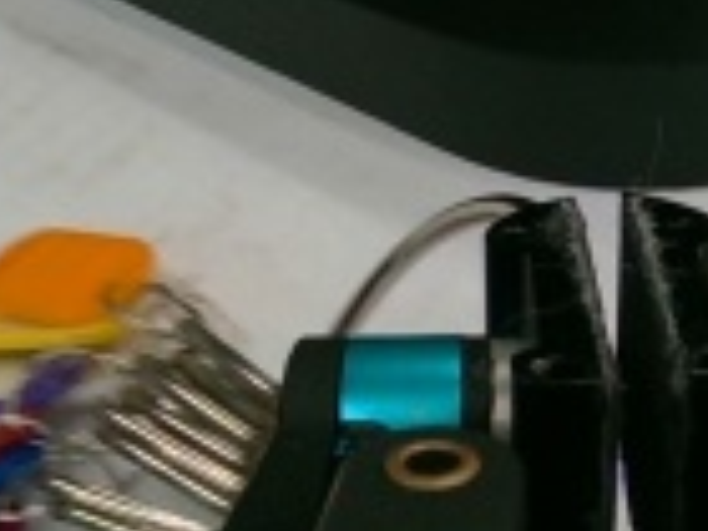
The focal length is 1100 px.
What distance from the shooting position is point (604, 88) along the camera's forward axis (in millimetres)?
199

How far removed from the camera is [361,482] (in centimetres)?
7.3

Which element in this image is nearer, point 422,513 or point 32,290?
point 422,513

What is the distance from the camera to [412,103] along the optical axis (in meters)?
0.230

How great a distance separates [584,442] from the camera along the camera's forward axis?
0.279 ft

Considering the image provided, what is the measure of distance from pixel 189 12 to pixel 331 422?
0.200 metres

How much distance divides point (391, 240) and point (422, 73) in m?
0.034

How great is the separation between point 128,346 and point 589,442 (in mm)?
118

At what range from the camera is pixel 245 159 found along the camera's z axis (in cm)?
24.3

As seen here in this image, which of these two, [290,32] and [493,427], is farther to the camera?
[290,32]

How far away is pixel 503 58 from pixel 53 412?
0.100 metres

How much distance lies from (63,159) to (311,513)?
18.7 centimetres

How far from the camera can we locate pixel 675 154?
0.206m

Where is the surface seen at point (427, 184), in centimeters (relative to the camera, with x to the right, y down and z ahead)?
(1.6, -1.6, 22.7)

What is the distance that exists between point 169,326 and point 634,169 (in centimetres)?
9.2

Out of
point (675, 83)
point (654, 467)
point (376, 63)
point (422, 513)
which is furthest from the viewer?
point (376, 63)

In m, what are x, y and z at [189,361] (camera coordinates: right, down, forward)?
(-0.026, 0.016, 0.185)

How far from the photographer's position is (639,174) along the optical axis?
21.1 centimetres

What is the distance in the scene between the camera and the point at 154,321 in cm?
19.2

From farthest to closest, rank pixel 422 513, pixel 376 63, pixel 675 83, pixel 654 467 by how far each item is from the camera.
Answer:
pixel 376 63 > pixel 675 83 > pixel 654 467 > pixel 422 513

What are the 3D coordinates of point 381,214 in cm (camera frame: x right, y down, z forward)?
(0.6, -1.0, 22.3)

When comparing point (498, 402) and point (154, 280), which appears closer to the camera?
point (498, 402)

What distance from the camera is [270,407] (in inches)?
7.08
